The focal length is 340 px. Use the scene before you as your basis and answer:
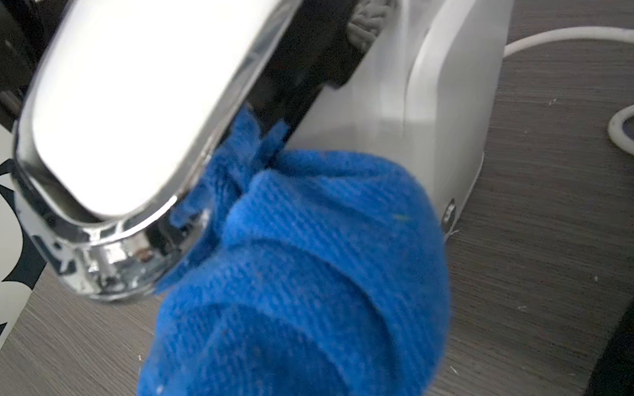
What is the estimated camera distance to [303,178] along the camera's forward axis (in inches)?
2.82

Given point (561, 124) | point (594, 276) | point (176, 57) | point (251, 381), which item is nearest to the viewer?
point (251, 381)

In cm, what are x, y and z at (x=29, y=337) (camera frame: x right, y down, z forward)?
(-35.9, 16.3, 35.2)

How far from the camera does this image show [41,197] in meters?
0.079

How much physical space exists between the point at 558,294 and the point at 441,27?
204 millimetres

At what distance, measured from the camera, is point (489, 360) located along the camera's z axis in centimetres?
23.6

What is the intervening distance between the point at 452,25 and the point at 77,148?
0.109 meters

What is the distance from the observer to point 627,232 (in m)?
0.248

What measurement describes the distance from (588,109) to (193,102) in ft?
0.998

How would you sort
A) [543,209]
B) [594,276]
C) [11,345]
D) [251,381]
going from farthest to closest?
1. [11,345]
2. [543,209]
3. [594,276]
4. [251,381]

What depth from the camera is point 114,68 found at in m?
0.082

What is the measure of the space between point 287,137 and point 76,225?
0.185ft

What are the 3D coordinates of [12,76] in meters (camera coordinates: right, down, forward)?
(-0.113, -0.043, 0.107)

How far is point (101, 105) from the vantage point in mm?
82

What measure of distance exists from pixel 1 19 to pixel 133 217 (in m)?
0.090

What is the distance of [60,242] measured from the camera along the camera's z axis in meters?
0.074

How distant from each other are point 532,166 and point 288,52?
0.845 ft

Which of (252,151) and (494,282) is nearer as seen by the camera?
(252,151)

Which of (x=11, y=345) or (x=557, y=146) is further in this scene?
(x=11, y=345)

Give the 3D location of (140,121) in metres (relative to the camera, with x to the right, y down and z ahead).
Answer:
(-0.043, -0.017, 0.075)

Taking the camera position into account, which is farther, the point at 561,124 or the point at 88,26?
the point at 561,124

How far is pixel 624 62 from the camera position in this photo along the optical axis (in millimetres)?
292

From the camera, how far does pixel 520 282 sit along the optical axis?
0.821 ft
